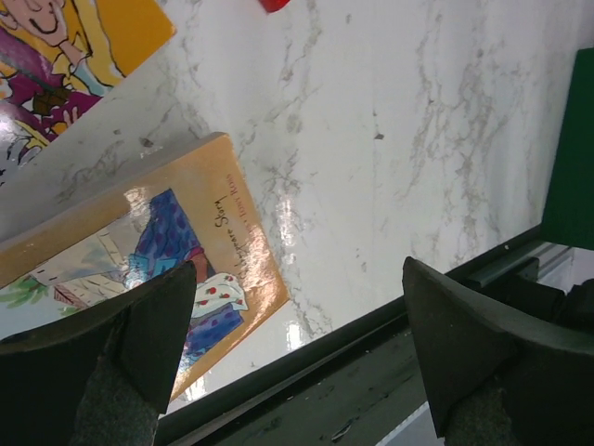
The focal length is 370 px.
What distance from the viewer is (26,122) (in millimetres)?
139

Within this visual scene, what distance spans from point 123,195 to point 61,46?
6.2cm

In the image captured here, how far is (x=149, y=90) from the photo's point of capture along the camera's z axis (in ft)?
0.594

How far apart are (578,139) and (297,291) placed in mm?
510

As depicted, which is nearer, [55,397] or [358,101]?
[55,397]

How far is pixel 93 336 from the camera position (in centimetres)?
7.8

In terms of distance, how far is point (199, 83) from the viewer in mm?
195

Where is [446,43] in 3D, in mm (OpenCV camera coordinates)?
(131, -164, 326)

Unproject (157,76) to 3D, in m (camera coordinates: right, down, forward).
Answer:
(-0.073, -0.074, 0.182)

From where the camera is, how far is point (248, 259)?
22.5cm

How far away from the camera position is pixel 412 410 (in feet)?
1.333

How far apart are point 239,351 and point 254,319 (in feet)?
0.086

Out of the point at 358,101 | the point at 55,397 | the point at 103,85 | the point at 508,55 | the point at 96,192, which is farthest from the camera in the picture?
the point at 508,55

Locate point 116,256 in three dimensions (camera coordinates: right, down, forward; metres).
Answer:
(-0.088, 0.015, 0.171)

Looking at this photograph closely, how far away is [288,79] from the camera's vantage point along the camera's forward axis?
0.230 m

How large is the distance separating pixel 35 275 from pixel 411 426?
414mm

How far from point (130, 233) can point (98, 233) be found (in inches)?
0.54

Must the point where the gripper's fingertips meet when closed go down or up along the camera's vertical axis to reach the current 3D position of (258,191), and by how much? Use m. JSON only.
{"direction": "up", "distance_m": 0.039}

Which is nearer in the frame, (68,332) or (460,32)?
(68,332)

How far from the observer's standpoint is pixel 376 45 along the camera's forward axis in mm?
271

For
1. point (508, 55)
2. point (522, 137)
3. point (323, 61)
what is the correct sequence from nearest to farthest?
point (323, 61)
point (508, 55)
point (522, 137)

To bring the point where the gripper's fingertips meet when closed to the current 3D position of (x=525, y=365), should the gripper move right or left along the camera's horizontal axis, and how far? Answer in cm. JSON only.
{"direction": "right", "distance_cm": 4.3}

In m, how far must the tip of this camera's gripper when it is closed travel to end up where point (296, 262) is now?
0.115

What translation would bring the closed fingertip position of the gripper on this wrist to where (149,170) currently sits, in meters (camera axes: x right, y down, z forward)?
(-0.070, -0.044, 0.020)

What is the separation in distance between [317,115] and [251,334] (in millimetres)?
158

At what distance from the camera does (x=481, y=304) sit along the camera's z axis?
9.6 centimetres

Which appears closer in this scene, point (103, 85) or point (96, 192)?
point (103, 85)
